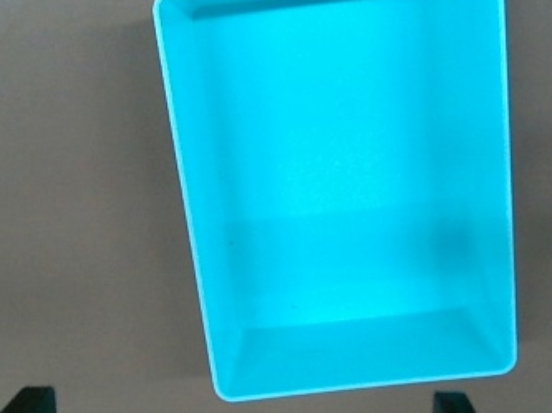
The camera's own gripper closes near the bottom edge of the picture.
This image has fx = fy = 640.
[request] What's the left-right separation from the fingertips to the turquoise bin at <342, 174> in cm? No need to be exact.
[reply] right 6 cm
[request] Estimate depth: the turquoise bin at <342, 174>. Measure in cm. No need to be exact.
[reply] ~56 cm
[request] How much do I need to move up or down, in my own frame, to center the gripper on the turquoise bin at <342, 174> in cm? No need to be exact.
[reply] up 1 cm
